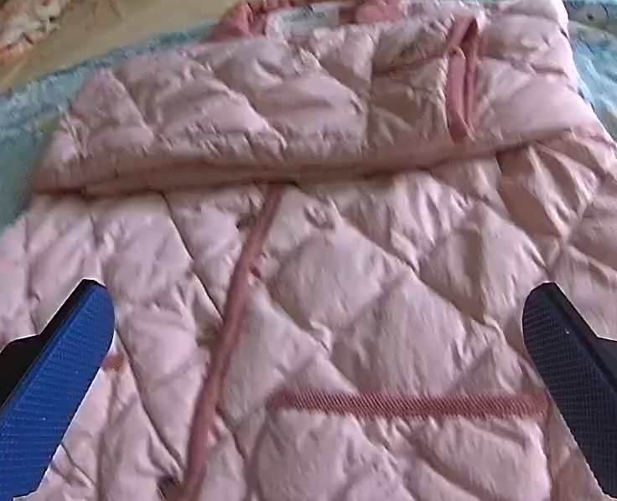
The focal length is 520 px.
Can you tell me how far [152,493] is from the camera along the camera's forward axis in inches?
10.06

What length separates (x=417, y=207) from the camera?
329 mm

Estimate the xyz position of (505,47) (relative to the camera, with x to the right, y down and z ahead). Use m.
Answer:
(0.159, -0.158, 0.367)

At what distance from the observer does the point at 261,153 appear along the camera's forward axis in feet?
1.232

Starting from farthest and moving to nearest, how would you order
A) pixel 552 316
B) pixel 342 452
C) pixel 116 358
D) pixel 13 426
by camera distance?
pixel 116 358, pixel 342 452, pixel 552 316, pixel 13 426

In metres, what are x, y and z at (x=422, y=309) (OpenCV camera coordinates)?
(0.062, 0.033, 0.276)

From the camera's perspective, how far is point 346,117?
37.0cm

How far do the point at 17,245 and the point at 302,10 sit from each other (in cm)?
41.7

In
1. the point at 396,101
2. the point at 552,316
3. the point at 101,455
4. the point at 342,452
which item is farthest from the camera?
the point at 396,101

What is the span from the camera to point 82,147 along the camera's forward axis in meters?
0.459

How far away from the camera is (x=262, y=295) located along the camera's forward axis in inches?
12.56

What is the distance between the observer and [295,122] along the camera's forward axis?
0.375 m

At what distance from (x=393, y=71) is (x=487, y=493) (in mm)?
301

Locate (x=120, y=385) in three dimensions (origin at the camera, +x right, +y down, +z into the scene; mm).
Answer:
(-116, 89, 301)

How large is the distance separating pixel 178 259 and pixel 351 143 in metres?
0.149

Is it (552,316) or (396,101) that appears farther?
(396,101)

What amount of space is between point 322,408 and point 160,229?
206 mm

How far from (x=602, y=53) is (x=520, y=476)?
39.9 centimetres

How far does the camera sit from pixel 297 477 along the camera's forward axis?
235 mm

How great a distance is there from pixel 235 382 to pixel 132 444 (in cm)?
7.2

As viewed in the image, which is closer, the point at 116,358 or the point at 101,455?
the point at 101,455

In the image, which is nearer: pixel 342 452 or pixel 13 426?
pixel 13 426

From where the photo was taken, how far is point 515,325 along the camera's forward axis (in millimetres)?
255
